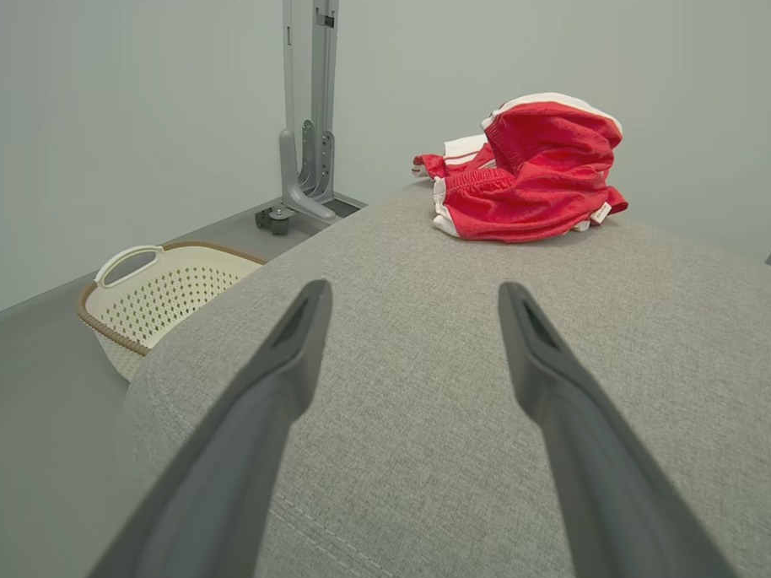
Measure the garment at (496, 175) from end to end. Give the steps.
True size ≈ 18.0 cm
Opposite edges: (433, 189), (614, 150)
Size in the image = √((614 - 433)² + (189 - 150)²) = 185 px
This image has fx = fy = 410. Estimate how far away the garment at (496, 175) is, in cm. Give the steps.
Depth = focal length · true size / size in the image = 410 · 18.0 / 185 = 39.9 cm
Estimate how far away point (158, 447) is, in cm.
23.6
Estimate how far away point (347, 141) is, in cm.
104.2
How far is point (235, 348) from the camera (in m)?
0.272
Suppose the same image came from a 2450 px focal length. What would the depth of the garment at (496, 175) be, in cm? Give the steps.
Depth = focal length · true size / size in the image = 2450 · 18.0 / 185 = 238.4 cm
